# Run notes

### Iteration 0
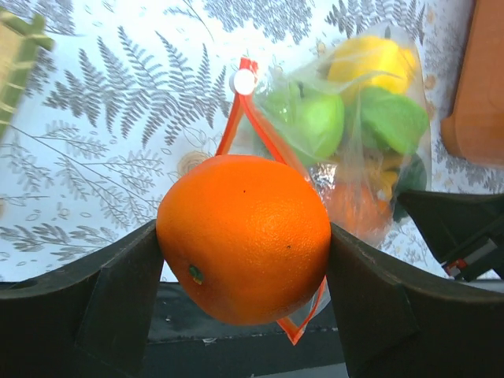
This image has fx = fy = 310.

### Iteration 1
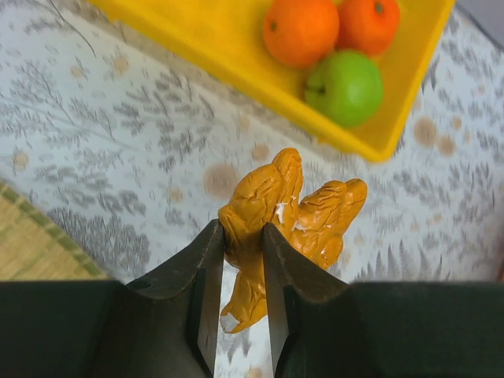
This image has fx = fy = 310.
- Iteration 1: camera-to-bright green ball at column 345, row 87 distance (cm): 30.0
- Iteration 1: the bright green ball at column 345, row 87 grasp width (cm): 7.7
